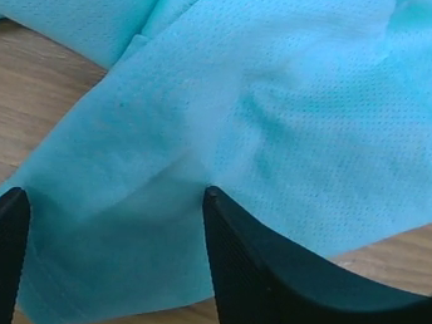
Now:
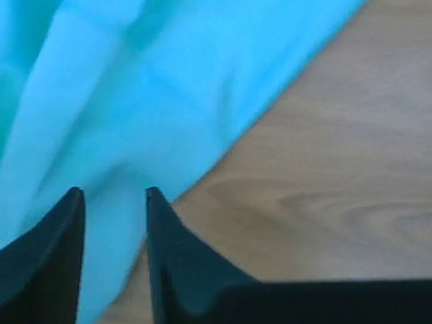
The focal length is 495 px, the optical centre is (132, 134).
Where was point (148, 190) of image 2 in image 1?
moved
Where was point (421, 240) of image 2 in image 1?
out of view
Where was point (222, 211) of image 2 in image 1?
out of view
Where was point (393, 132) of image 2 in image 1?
out of view
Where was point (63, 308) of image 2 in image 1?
on the gripper
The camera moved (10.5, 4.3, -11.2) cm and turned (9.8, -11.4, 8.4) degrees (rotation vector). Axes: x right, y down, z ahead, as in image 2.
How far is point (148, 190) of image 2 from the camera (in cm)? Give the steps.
Match in image 1: it moved, so can't triangulate
Depth ≈ 15.2 cm
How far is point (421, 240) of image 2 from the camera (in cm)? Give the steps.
Match in image 1: out of view, so can't triangulate
Depth ≈ 22.5 cm
